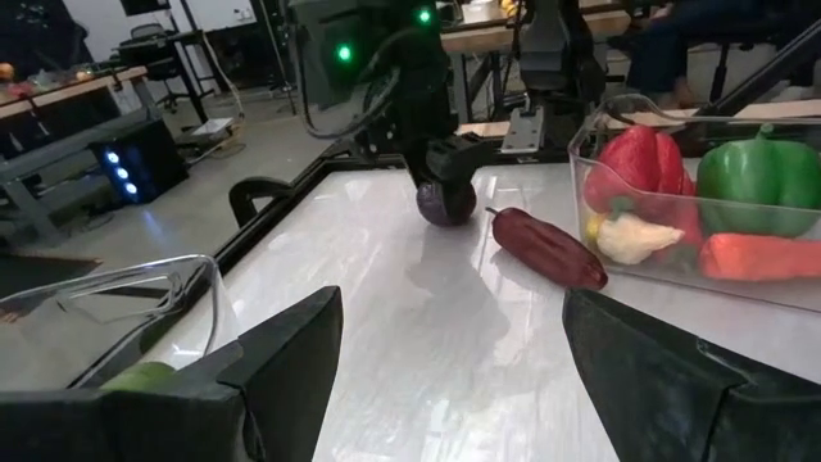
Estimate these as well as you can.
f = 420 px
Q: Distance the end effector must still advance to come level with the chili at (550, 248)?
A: 23.7 centimetres
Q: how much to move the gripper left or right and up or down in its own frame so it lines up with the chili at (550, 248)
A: 10.7 centimetres to the right; 7.8 centimetres down
